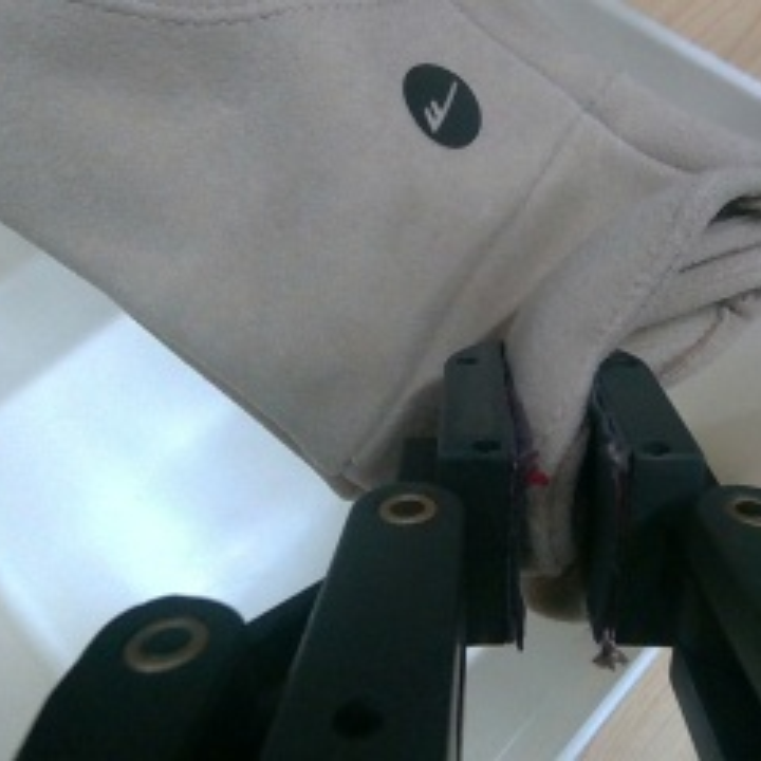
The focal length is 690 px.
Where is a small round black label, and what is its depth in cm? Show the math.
Position in the image: (439, 99)
Edge pixels: (409, 72), (474, 137)
Span in the image = √((474 - 409)² + (137 - 72)²) = 92 px
Actual span ≈ 1.8 cm
Depth = focal length · actual span / span in the image = 690 · 1.8 / 92 = 13.5 cm
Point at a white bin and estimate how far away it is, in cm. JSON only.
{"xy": [42, 483], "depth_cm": 24.8}
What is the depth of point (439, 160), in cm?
13.8
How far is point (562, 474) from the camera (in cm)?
8.9
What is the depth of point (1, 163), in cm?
10.2
